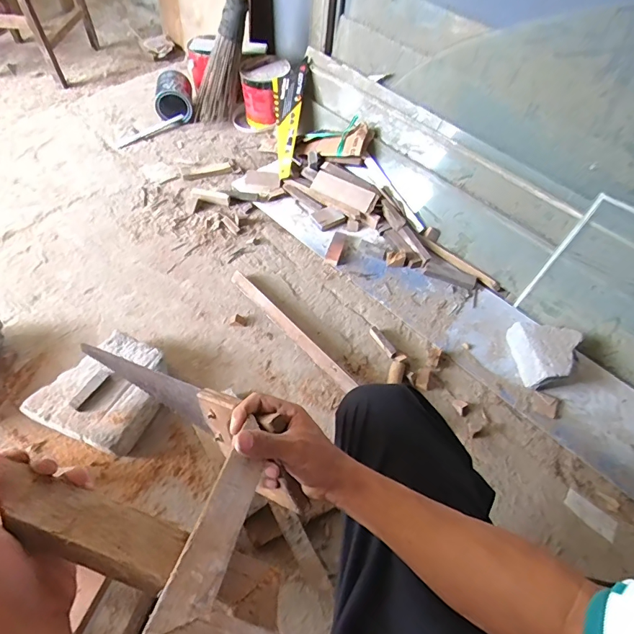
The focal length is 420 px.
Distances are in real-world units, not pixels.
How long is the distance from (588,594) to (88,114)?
5.322ft

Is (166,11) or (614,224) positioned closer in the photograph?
(614,224)

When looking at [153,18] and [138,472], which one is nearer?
[138,472]

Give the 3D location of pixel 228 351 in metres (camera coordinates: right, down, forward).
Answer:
(-0.190, 0.075, 0.889)

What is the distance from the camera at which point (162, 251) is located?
1.032 meters

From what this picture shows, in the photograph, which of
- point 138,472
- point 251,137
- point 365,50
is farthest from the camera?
point 251,137

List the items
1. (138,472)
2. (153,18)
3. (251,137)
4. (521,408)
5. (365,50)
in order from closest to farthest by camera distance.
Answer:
(138,472)
(521,408)
(365,50)
(251,137)
(153,18)

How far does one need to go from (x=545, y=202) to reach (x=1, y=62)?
6.370ft

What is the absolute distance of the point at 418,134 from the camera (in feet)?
3.506

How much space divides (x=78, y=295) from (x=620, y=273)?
1.217m

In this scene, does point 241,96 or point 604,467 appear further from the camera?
point 241,96

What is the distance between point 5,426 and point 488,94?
121.9 centimetres

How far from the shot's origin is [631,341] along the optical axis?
0.910 metres

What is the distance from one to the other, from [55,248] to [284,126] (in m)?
0.685

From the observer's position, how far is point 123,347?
31.76 inches

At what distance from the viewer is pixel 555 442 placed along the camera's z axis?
2.710ft

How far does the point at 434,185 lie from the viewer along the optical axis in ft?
3.496

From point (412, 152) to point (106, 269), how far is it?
2.683 ft

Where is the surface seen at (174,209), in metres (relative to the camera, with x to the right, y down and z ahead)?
(-0.379, -0.287, 1.108)

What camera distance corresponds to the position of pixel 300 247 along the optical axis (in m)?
1.064

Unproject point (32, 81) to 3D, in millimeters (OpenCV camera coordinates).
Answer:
(-1023, -849, 1497)

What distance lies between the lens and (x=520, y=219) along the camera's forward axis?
3.324 ft

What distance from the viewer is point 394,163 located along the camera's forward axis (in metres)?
1.124
